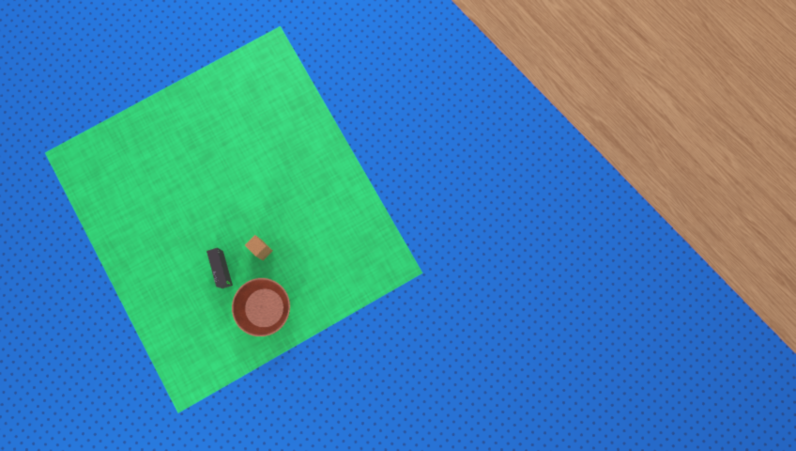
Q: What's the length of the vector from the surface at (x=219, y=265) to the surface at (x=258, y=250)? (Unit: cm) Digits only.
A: 6.4
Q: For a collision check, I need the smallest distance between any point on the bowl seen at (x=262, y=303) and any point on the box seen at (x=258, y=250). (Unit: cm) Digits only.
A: 2.8
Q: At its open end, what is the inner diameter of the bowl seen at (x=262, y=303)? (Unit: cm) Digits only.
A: 7.8
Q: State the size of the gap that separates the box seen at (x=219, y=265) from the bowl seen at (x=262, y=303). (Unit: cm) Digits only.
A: 1.7
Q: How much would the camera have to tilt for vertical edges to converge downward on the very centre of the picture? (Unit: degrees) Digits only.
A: 9
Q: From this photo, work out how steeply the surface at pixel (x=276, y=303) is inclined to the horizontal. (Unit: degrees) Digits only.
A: 1
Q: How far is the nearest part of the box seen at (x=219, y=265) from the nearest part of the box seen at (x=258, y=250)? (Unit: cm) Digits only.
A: 4.1
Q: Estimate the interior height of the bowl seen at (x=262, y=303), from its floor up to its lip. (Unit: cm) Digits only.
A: 2.7
